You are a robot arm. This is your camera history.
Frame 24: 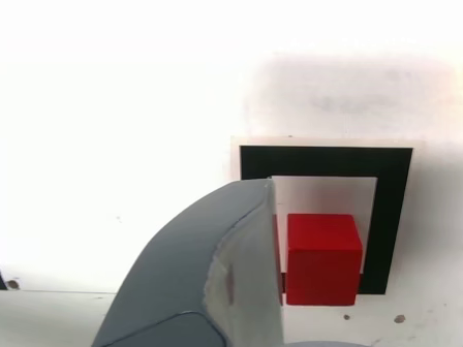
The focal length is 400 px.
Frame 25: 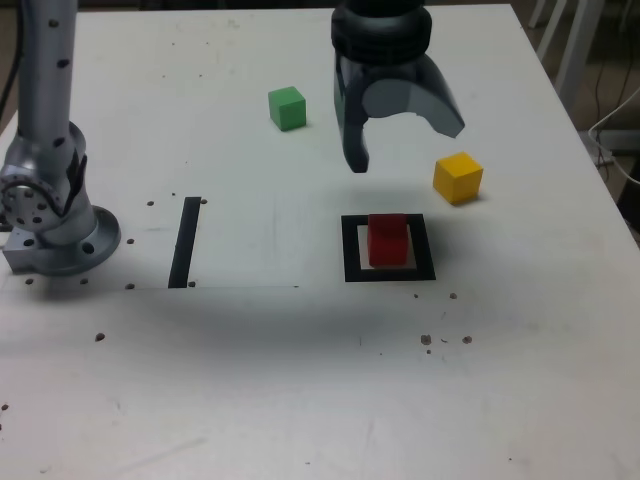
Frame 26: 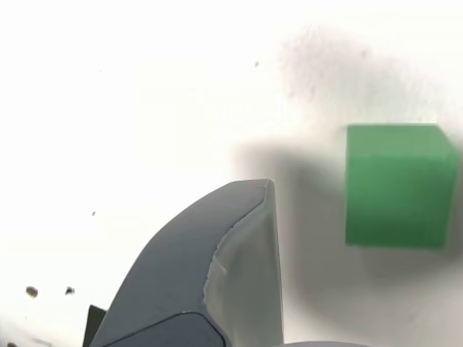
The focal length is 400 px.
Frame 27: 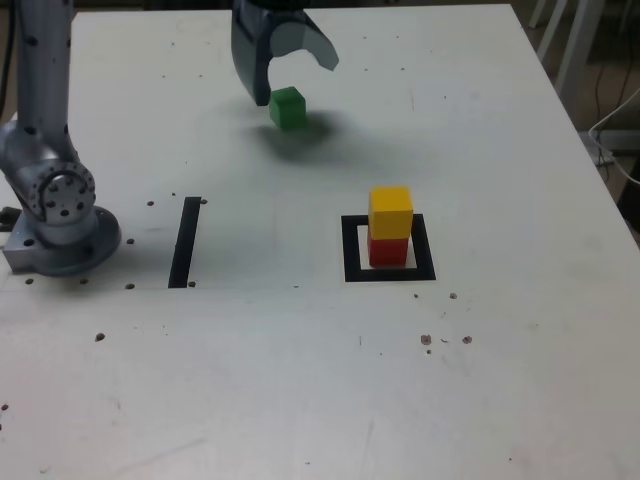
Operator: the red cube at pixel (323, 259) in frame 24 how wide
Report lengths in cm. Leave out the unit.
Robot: 4.0
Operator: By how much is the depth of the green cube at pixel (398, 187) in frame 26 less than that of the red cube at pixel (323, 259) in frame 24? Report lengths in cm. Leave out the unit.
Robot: 6.4
